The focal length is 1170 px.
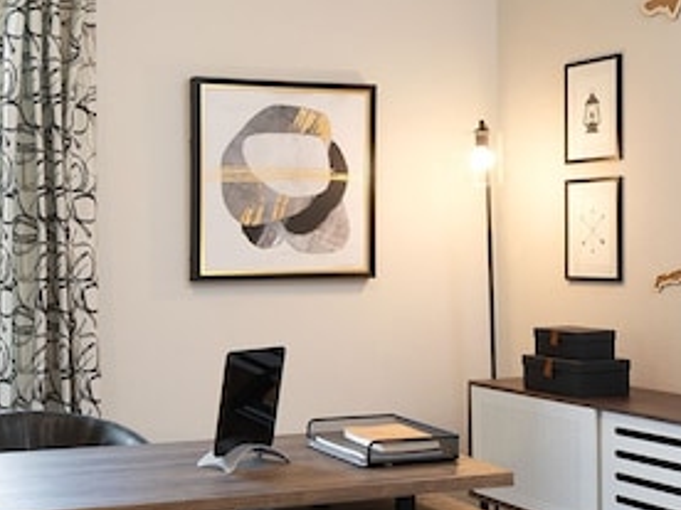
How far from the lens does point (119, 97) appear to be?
4.39 meters

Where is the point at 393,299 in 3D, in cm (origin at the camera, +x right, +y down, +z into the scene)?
(21, 19, 494)

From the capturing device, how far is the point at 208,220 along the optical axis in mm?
4523

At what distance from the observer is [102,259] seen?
434cm

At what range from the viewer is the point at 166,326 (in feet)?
14.7

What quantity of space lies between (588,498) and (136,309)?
1.76m

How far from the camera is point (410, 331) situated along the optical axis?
196 inches

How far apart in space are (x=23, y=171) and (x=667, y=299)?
2355 millimetres

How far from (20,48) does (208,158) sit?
0.85 m

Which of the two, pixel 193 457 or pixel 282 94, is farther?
pixel 282 94

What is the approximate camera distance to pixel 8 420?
3.48 m

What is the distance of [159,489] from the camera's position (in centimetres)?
252

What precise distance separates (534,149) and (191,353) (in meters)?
1.67

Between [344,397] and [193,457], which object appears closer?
[193,457]

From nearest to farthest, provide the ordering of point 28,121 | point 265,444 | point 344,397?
point 265,444 → point 28,121 → point 344,397

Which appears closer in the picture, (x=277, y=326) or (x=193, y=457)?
(x=193, y=457)

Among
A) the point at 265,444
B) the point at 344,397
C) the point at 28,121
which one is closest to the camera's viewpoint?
the point at 265,444

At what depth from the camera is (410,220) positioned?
16.4 feet

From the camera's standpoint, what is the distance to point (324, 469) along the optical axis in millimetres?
2741

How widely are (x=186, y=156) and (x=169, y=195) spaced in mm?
170

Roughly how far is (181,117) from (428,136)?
1111 millimetres

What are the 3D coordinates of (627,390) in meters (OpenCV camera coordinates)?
(1.01, 0.48, 4.28)

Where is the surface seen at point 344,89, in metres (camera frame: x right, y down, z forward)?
(0.01, -0.67, 4.81)
